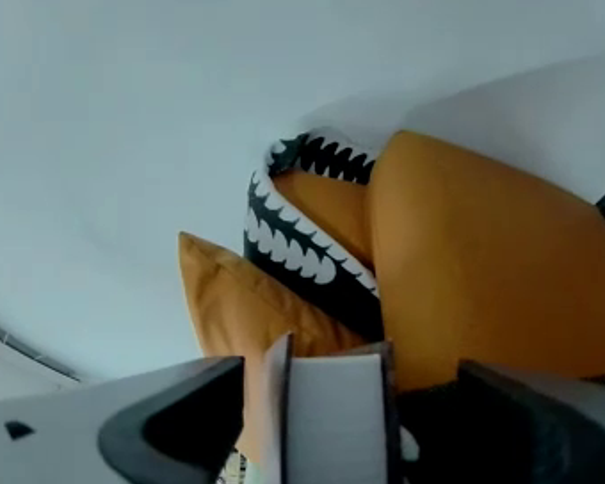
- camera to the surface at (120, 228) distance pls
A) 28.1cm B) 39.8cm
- B
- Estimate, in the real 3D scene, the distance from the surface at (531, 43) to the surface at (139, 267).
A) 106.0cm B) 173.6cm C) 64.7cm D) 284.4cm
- C
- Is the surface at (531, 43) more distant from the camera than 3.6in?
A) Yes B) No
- A
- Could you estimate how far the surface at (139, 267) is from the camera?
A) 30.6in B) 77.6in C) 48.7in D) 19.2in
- D
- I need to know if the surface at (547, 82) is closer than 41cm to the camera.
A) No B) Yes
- B
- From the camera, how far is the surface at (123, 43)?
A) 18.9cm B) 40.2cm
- A
